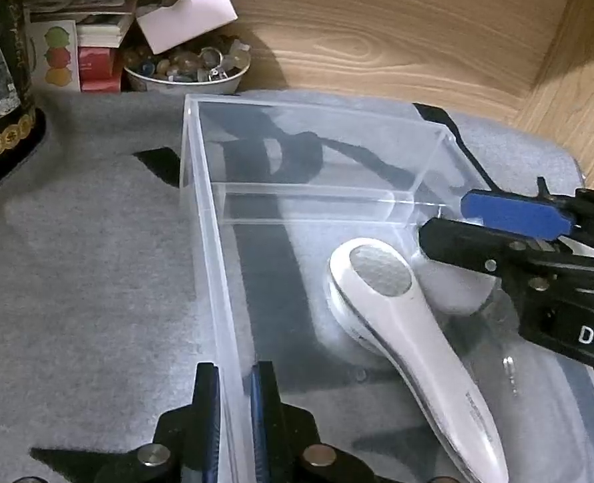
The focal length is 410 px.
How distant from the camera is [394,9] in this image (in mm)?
382

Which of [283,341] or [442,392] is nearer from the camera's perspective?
[442,392]

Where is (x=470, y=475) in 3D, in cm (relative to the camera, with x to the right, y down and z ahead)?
(8.6, 10.6, 15.8)

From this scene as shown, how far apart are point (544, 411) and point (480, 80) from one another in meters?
0.416

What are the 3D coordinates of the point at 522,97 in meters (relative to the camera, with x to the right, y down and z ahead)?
(0.330, -0.209, 0.501)

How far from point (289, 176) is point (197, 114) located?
0.076m

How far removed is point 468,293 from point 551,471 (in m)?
0.125

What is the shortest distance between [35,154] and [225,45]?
0.193 metres

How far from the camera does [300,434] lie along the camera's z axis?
0.085 meters

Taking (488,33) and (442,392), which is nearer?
(442,392)

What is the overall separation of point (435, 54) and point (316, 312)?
0.374 metres

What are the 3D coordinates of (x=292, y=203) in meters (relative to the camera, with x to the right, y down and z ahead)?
(-0.002, -0.024, 0.254)

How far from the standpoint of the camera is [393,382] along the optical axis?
199 mm

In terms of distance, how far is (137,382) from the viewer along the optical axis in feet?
0.540

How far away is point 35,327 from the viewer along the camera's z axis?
0.546 feet

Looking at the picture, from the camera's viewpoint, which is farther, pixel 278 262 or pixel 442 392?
pixel 278 262

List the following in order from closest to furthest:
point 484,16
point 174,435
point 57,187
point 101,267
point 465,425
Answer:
point 174,435, point 465,425, point 101,267, point 57,187, point 484,16

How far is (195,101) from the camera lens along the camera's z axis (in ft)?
0.625

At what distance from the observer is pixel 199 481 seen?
0.068 meters

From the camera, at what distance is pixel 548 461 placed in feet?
0.609

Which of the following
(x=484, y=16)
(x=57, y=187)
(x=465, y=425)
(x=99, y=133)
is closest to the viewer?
(x=465, y=425)

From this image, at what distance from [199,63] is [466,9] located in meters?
0.321

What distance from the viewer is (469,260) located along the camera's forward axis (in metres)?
0.160
